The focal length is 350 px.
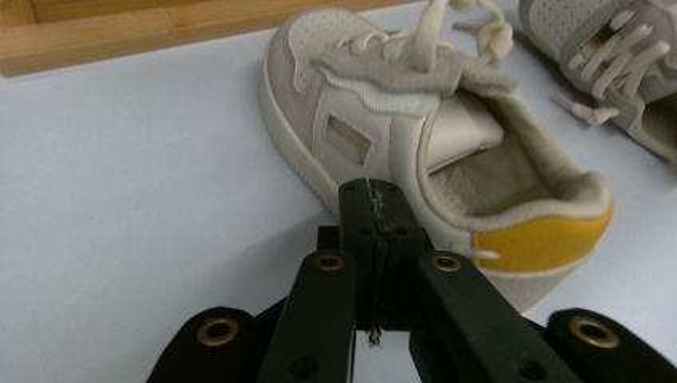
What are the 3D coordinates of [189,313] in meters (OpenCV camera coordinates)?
(-0.051, 0.042, 0.119)

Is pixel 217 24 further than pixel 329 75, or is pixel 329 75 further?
pixel 217 24

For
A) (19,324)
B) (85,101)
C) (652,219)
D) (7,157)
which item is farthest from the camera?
(652,219)

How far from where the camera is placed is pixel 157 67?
174 millimetres

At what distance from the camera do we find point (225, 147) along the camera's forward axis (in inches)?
6.18

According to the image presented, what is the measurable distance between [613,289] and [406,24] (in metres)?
0.197

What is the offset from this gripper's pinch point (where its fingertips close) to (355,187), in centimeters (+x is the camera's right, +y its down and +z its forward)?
(-0.5, -0.9, -1.9)

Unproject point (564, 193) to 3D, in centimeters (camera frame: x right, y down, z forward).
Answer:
(6.5, 0.1, 10.0)

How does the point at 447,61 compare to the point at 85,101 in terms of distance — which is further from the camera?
the point at 85,101

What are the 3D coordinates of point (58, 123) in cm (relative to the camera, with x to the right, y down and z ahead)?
(-12.0, -2.9, 14.7)

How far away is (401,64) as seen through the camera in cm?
11.2

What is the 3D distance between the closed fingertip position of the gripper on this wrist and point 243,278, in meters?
0.053

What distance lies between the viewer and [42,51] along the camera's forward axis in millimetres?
155

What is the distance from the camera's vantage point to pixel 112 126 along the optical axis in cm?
15.1

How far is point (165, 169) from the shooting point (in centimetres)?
14.5

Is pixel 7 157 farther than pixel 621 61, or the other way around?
pixel 621 61

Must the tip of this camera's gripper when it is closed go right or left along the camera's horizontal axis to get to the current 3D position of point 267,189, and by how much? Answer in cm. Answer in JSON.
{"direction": "left", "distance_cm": 4.0}

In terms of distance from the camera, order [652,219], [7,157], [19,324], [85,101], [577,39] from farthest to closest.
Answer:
1. [577,39]
2. [652,219]
3. [85,101]
4. [7,157]
5. [19,324]

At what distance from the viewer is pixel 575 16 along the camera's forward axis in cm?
20.9

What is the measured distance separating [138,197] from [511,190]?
145 mm

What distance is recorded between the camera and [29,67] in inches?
6.14

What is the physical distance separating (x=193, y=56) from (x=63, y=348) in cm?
14.3

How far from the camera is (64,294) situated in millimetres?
114

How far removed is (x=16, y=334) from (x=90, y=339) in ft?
0.067

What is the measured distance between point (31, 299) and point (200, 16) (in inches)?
6.02

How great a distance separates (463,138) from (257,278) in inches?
3.58

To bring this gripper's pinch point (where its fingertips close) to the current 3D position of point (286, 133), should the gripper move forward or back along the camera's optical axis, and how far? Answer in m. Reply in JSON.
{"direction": "forward", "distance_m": 0.031}
